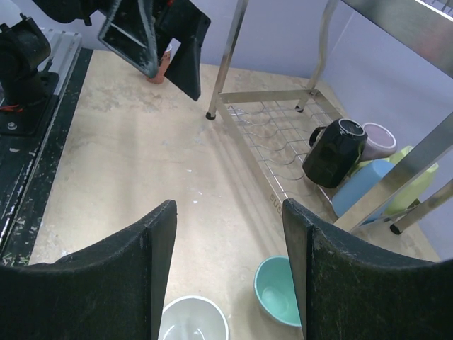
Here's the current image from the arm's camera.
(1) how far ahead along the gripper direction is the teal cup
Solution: 4.6 centimetres.
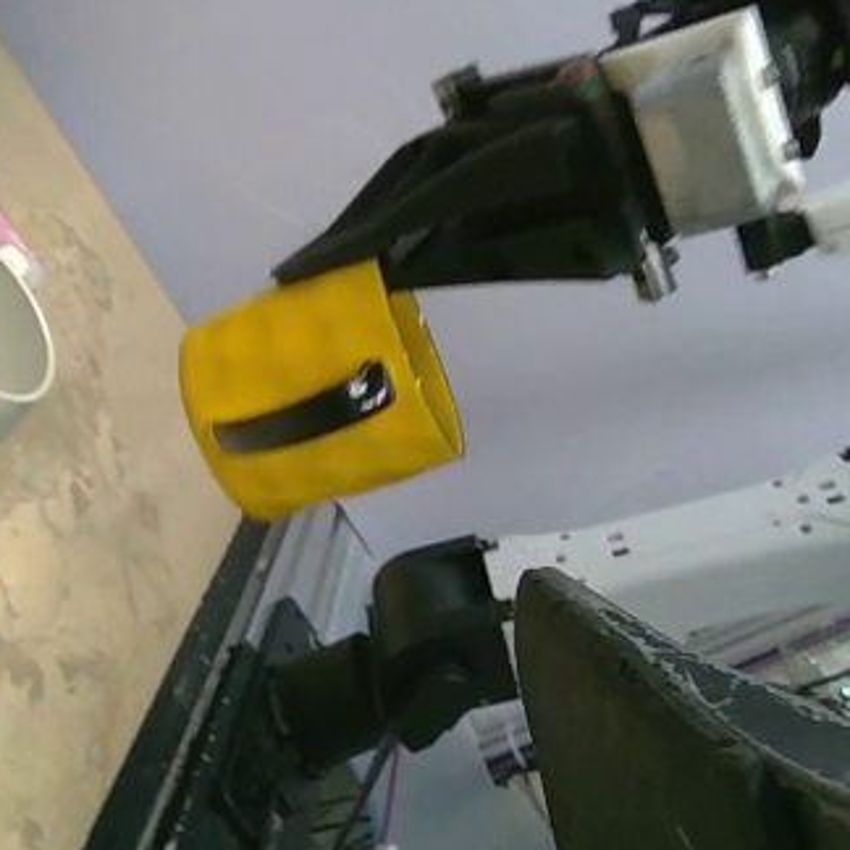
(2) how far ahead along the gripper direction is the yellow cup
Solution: 15.4 centimetres.
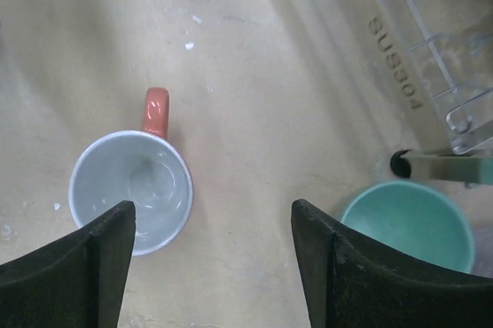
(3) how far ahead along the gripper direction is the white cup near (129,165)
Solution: 9.4 centimetres.
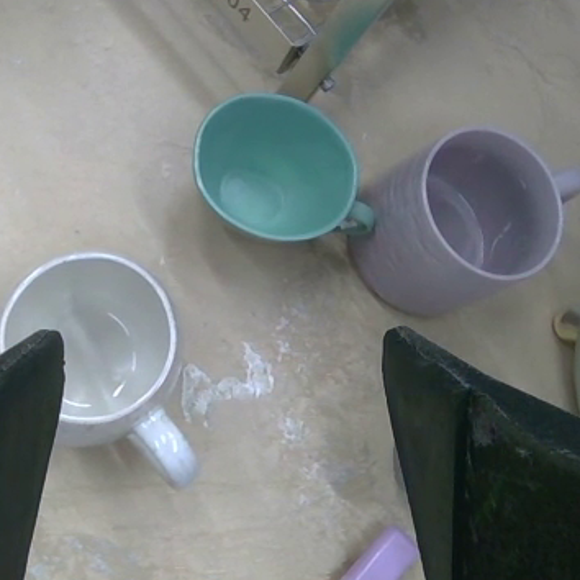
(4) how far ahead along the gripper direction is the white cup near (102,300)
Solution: 12.0 centimetres.
